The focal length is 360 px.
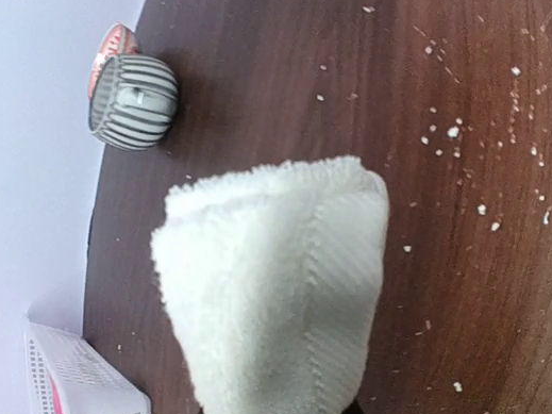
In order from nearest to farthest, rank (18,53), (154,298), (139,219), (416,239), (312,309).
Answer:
1. (312,309)
2. (416,239)
3. (154,298)
4. (139,219)
5. (18,53)

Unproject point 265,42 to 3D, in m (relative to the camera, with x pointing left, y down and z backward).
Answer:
(0.008, -0.131, -0.264)

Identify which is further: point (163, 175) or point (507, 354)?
point (163, 175)

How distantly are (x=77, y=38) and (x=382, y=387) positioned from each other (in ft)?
2.019

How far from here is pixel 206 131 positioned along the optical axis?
30.4 centimetres

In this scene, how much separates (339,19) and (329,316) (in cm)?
21.0

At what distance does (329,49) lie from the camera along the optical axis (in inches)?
8.57

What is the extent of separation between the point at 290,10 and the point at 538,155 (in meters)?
0.206

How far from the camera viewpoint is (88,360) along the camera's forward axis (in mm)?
378

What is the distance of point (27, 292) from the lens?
0.481m

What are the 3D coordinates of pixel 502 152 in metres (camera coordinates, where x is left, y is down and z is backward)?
(-0.102, -0.025, -0.139)

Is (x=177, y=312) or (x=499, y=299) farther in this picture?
(x=499, y=299)

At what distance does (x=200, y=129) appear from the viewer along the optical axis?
31.3cm

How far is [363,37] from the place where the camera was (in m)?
0.199

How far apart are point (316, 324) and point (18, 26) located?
24.11 inches

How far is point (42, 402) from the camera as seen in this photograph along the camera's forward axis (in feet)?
1.536

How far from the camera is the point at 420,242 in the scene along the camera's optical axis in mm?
163

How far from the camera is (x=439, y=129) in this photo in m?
0.162

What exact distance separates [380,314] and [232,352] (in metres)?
0.131

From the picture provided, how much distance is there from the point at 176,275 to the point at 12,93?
0.557m

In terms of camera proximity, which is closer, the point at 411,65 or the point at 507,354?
the point at 507,354

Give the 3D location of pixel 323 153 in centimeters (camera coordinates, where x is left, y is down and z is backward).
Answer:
(-2.9, -3.2, -21.2)

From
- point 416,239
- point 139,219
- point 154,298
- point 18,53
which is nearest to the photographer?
point 416,239
